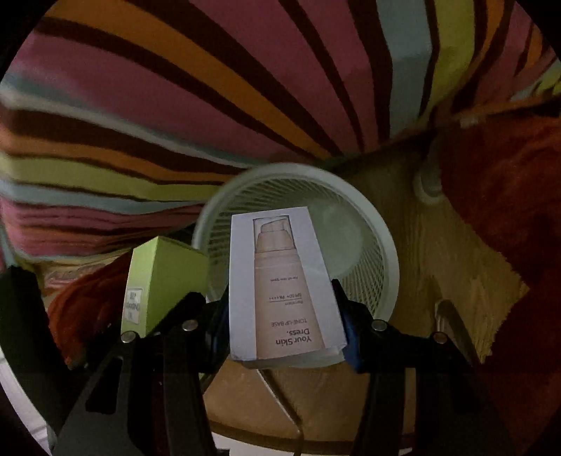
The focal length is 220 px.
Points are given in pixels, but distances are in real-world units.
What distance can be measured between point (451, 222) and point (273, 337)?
44.9 cm

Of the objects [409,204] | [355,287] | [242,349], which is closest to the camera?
[242,349]

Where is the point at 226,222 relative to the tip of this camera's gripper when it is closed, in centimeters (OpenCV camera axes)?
(-7.2, -4.6, 12.7)

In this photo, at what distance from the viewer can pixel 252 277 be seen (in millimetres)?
103

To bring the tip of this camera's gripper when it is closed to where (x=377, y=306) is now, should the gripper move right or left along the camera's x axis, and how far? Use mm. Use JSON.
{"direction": "right", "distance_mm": 112}

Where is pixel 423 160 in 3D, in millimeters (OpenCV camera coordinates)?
(271, -136, 341)

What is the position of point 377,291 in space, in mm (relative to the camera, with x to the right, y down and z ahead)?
(119, 78, 247)

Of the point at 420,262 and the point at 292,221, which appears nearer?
the point at 292,221

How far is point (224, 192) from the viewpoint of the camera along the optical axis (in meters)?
0.215

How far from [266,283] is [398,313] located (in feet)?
1.459

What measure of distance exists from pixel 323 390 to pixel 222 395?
0.425m

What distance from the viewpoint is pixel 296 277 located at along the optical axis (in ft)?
0.337

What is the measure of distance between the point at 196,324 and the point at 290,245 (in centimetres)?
6.3

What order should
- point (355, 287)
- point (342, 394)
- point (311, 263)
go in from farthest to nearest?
point (342, 394)
point (355, 287)
point (311, 263)

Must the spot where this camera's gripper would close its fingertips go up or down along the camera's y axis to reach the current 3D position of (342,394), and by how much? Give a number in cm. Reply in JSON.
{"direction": "down", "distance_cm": 45.1}

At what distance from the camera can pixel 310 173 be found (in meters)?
0.196

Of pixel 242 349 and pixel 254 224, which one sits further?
pixel 254 224

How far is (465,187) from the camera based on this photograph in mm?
172

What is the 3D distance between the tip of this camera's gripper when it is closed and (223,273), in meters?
0.190

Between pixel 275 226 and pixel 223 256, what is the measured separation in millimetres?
190

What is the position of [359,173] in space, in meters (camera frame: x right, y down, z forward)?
(0.149, -0.112, 0.401)

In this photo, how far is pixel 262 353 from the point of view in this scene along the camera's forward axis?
78 mm

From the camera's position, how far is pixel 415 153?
1.160 ft

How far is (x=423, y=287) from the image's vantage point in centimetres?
38.8

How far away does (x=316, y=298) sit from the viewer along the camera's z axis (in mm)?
95

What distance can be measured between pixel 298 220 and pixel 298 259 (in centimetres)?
2.8
